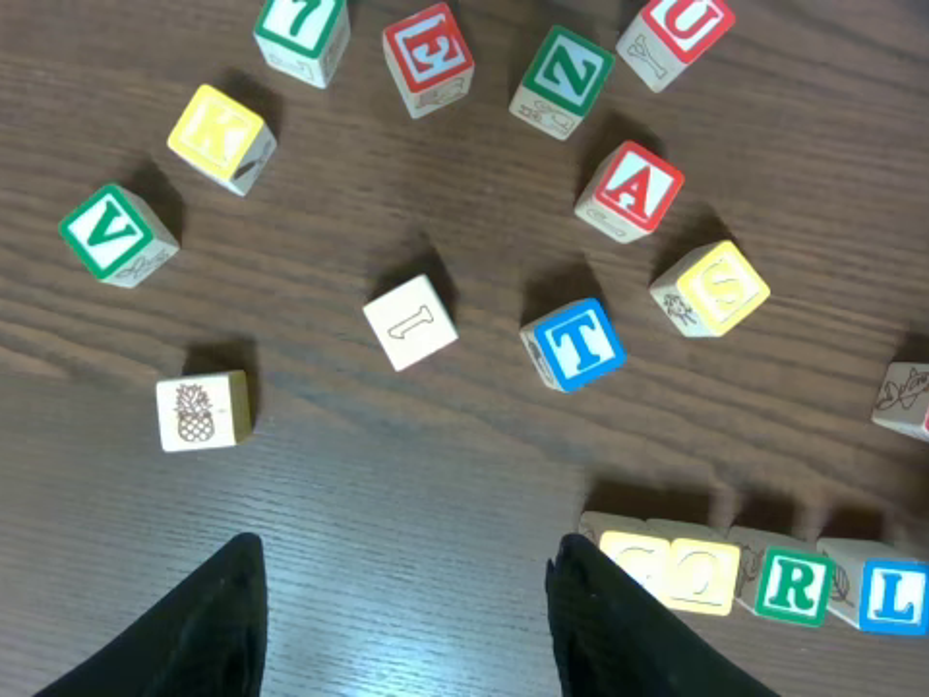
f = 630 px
The span of the yellow-faced cube at pixel (x=225, y=144) from edge to edge is 39 mm.
For the red-lettered cube at pixel (x=637, y=182), the width is 33 mm.
Looking through the camera, the yellow-faced cube at pixel (x=225, y=144) is about 256 mm away.
As far as I can tell, the blue-lettered cube at pixel (x=573, y=345) is 260 mm from the camera.
